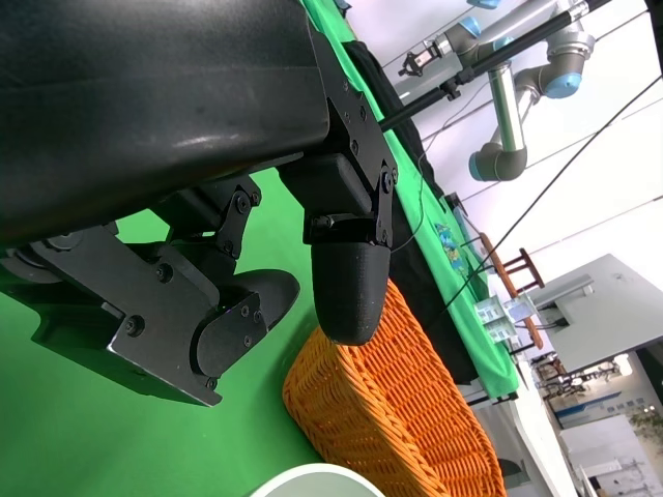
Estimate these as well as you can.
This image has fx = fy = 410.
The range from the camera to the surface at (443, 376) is 17.7 in.
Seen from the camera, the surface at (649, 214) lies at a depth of 67.0 in.
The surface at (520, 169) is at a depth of 52.9 in.
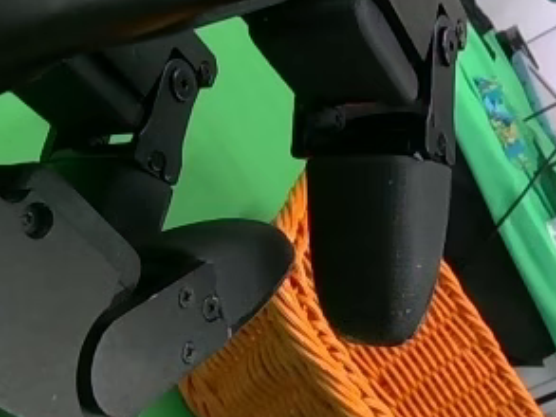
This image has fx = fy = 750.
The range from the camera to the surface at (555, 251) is 35.1 in.
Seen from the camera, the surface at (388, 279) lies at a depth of 4.8 in.
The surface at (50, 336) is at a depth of 3.5 in.
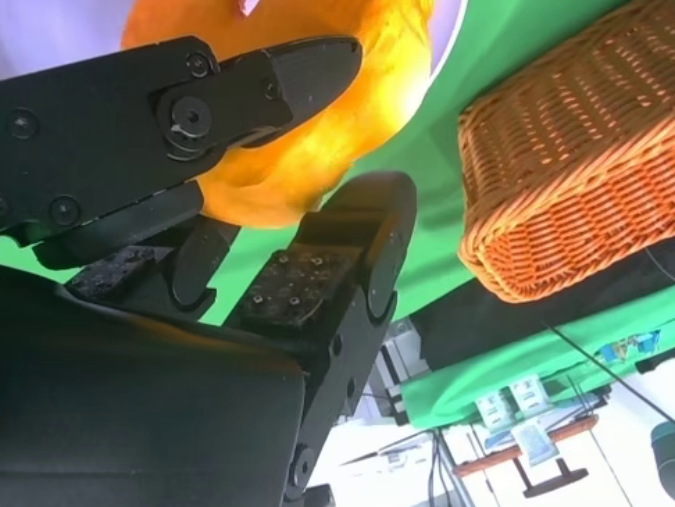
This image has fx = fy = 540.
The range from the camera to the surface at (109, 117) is 2.8 in.
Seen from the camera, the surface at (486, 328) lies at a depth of 32.9 in.
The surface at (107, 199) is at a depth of 2.9 in.
